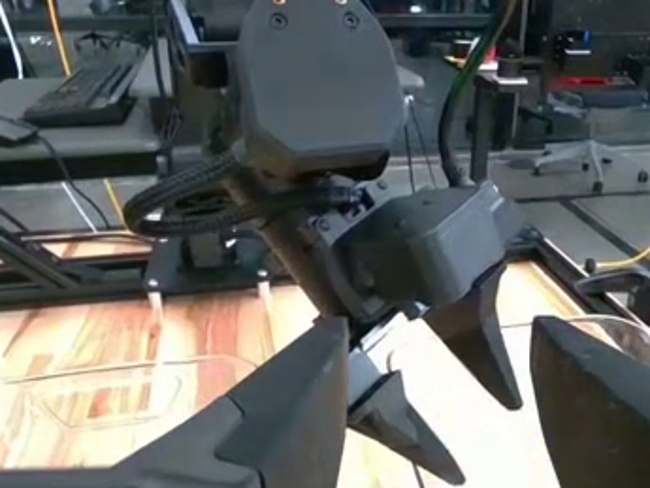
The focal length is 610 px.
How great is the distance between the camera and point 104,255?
70.8cm

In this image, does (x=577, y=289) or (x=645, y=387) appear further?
(x=577, y=289)

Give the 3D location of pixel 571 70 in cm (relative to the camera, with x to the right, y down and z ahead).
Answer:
(90.2, -63.3, 213.8)

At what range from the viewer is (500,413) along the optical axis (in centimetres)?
45.7

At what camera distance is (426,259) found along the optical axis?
242mm

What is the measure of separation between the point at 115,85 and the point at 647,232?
8.054 feet

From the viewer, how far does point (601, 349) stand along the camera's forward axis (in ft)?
0.282

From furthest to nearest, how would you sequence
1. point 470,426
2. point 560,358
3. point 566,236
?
point 566,236 → point 470,426 → point 560,358

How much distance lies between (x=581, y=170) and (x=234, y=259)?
311.8cm

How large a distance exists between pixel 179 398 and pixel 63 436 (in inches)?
3.28

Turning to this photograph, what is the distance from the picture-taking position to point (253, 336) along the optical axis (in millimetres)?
576

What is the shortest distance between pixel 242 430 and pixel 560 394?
4.8 cm

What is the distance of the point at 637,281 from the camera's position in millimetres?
575

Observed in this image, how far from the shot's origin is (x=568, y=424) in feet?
0.280

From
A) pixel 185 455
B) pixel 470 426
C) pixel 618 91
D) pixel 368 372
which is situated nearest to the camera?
pixel 185 455

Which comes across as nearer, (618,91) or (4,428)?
(4,428)

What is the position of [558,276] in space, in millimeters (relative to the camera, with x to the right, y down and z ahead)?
(252, 35, 637)

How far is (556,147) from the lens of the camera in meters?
3.367

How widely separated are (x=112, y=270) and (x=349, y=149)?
0.504 metres

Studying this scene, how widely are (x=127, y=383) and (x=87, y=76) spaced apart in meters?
0.906

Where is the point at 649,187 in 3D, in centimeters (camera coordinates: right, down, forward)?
(180.7, -31.4, 322.6)

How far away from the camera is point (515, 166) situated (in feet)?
11.042
